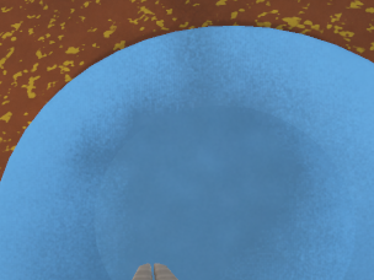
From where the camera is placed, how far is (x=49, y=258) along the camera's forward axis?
216 millimetres

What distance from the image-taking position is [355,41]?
293 millimetres

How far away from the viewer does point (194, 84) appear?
0.274 metres

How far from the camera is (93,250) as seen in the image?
225mm

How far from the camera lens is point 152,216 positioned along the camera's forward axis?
234 millimetres

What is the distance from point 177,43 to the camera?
27.8 cm
